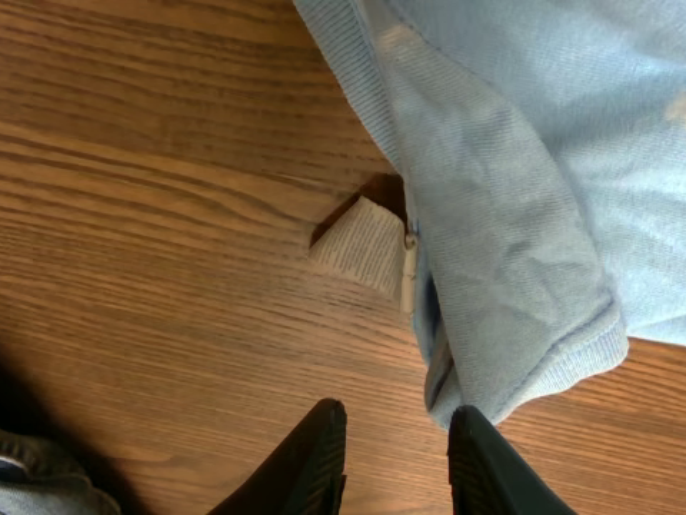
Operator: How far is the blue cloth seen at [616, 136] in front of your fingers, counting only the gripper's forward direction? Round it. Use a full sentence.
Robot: Moving straight along its axis, the tool tip reaches the level of the blue cloth seen at [616, 136] after 7 centimetres.
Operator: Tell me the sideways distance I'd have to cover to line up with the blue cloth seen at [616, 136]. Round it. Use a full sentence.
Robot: The TCP must translate sideways to align with the blue cloth seen at [616, 136], by 6 centimetres right.
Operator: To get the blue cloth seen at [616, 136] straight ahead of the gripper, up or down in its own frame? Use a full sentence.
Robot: In the end effector's frame, pointing straight at the blue cloth seen at [616, 136] requires the gripper to move up.
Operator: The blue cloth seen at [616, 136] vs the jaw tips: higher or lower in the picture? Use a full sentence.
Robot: In the picture, the blue cloth seen at [616, 136] appears higher than the jaw tips.
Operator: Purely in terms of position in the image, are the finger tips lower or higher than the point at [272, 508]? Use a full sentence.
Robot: The finger tips are higher in the image.
